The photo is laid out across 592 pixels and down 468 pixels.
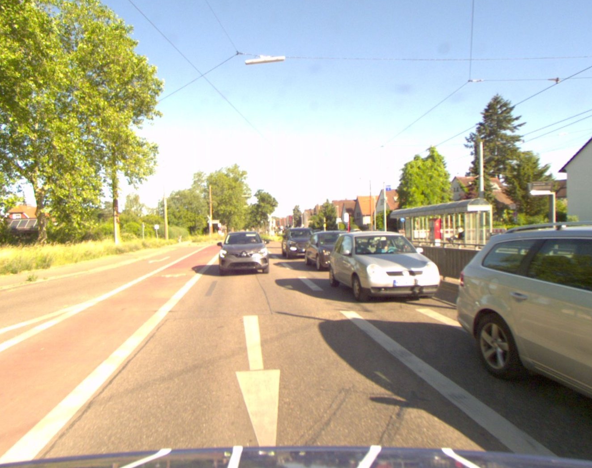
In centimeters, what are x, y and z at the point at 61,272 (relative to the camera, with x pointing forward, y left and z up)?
(1687, 1052, -170)

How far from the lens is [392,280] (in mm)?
8173

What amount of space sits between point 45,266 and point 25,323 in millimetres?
11269

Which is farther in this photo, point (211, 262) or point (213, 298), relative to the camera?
point (211, 262)

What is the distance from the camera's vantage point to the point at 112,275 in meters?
17.0

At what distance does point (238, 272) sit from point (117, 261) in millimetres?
10342

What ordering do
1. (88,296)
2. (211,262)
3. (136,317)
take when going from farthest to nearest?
1. (211,262)
2. (88,296)
3. (136,317)

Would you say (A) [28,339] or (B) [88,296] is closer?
(A) [28,339]

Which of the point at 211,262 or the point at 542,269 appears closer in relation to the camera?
the point at 542,269

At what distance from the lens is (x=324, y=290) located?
38.0 ft

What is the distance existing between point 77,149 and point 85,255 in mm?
5823

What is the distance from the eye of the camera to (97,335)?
6.63m

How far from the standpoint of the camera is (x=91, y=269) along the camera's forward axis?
18451mm

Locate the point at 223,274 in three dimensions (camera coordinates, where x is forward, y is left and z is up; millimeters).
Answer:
(14355, 2663, -1444)

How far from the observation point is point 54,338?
6.39 metres

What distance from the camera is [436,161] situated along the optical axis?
2473 inches

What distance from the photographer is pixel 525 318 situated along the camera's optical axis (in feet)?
12.7

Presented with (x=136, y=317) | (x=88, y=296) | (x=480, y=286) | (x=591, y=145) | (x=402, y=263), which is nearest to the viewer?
(x=480, y=286)

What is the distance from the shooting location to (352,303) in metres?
9.48

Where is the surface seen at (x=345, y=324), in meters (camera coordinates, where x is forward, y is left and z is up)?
(7.50, -0.83, -1.62)

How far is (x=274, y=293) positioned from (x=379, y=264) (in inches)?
134

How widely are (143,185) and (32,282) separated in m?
18.1

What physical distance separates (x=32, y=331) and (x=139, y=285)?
19.8 feet
